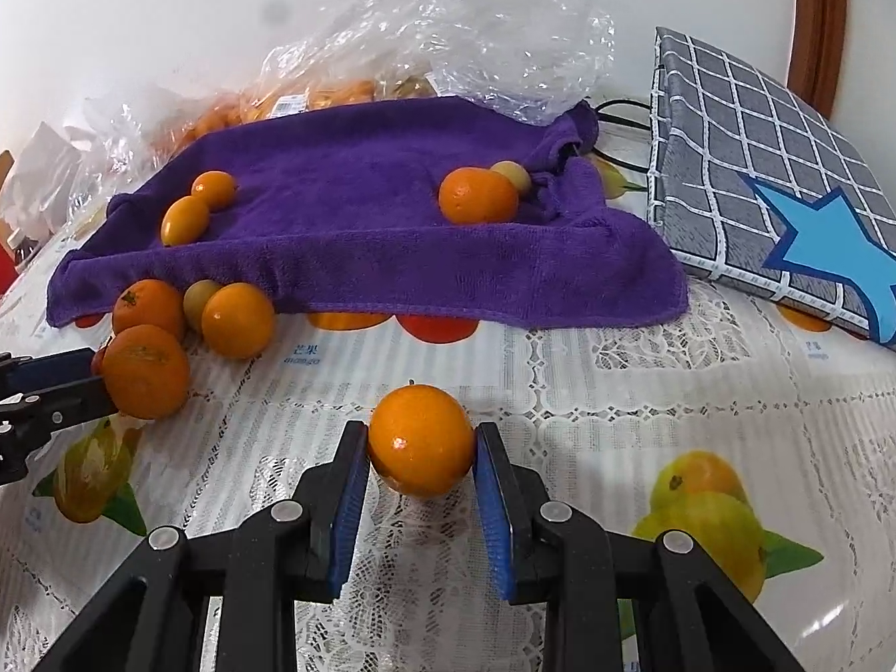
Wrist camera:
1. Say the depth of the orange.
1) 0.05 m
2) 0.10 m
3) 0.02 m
2)
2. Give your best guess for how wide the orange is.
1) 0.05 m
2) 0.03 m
2)
